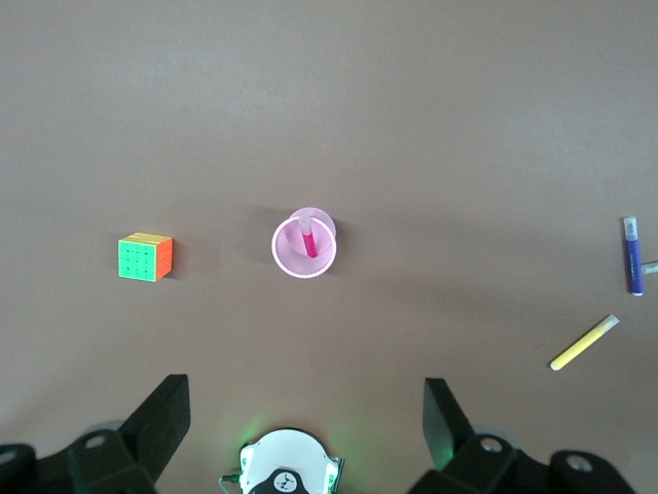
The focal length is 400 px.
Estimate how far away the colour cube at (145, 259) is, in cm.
67.2
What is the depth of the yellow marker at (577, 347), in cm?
65.7
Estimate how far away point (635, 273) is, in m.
0.635
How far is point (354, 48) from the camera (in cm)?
57.9
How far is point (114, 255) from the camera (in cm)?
68.0
